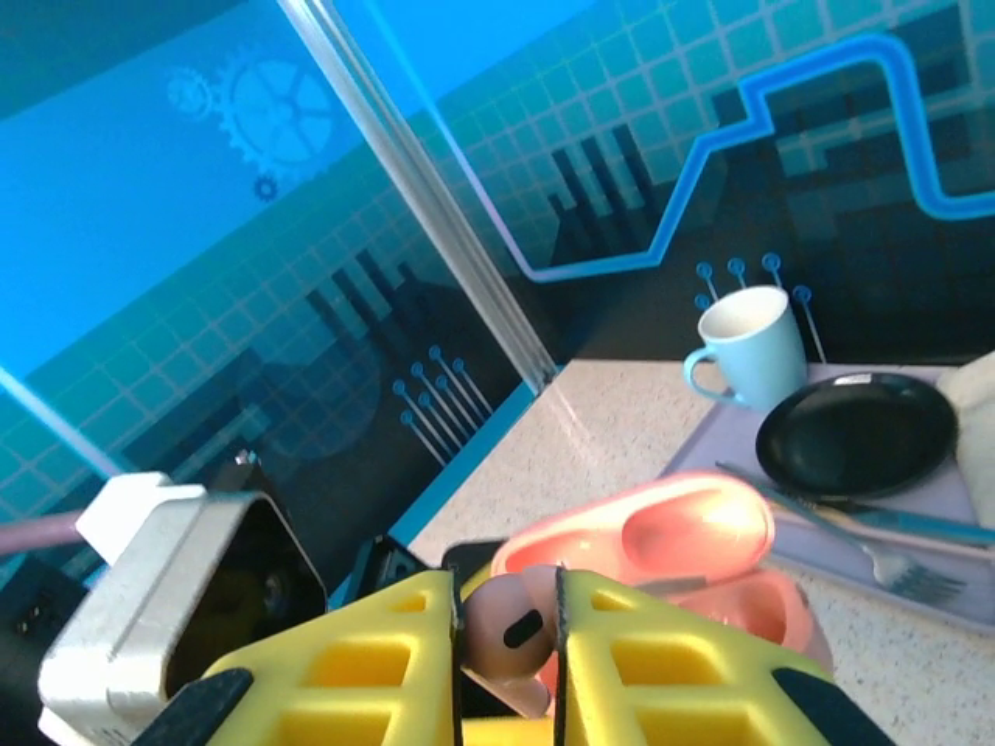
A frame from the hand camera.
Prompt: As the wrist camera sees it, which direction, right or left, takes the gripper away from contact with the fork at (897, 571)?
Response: Left.

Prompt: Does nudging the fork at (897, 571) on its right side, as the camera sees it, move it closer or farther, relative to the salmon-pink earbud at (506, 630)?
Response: Closer.

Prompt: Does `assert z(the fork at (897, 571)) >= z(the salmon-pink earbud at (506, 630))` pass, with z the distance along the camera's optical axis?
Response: Yes.

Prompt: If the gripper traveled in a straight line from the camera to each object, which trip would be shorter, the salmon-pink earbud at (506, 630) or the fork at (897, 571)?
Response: The salmon-pink earbud.

